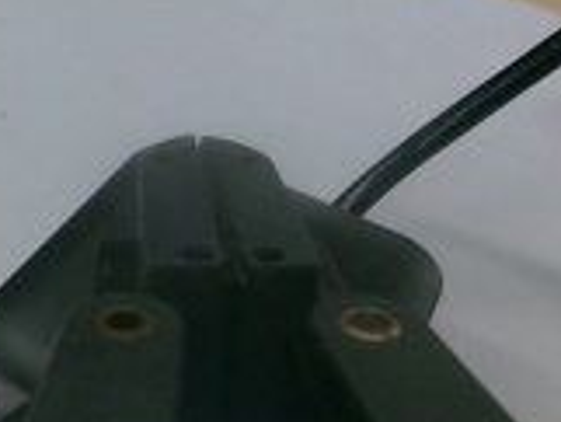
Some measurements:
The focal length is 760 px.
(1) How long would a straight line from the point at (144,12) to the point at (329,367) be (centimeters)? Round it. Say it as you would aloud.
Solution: twenty-four centimetres
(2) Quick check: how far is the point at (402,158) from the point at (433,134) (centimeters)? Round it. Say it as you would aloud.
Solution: one centimetre
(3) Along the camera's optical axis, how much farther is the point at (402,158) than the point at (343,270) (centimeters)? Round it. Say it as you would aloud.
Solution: eight centimetres
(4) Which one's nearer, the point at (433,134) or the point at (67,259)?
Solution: the point at (67,259)
